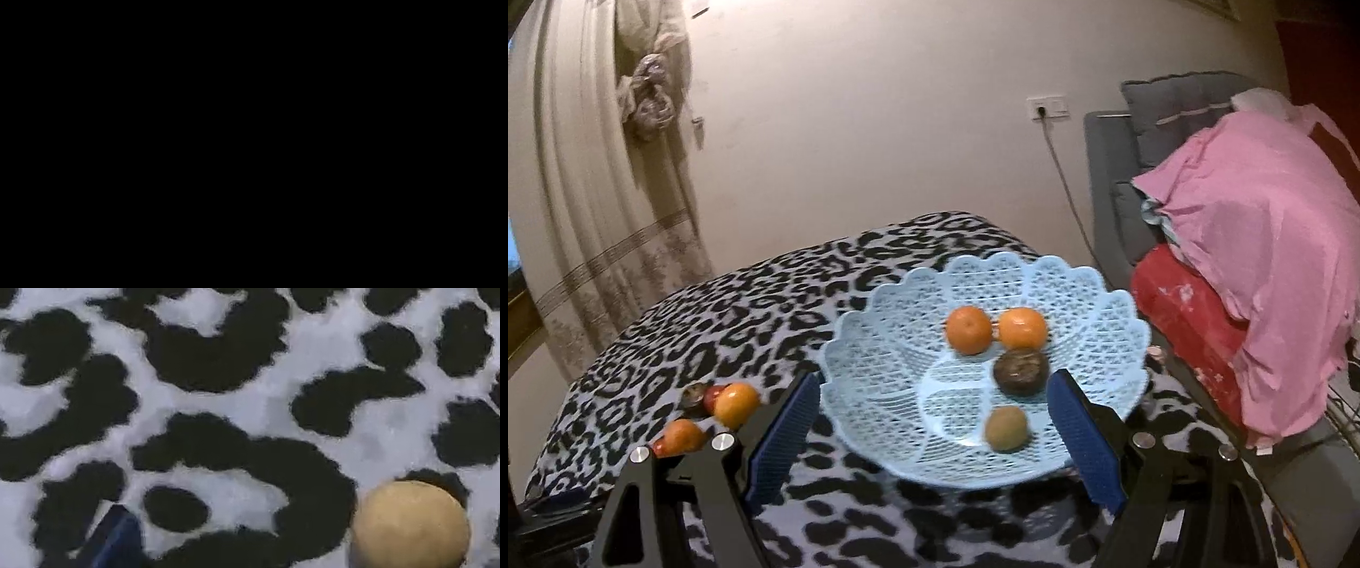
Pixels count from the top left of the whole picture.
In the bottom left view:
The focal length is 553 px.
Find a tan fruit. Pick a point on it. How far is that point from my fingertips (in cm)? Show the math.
Where the fingertips would meet: pixel (319, 506), depth ≈ 13.1 cm
Tan fruit: pixel (410, 533), depth ≈ 11.4 cm
Ahead = object depth - fingertip depth = 11.4 - 13.1 = -1.7 cm
Right of the fingertips ≈ 2.0 cm
Down from the fingertips ≈ 0.2 cm
Total distance = √(ahead² + right² + down²) = √((-1.7)² + 2.0² + 0.2²) = 2.6 cm
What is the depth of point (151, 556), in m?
0.12
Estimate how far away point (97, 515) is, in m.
0.13
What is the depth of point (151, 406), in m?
0.15
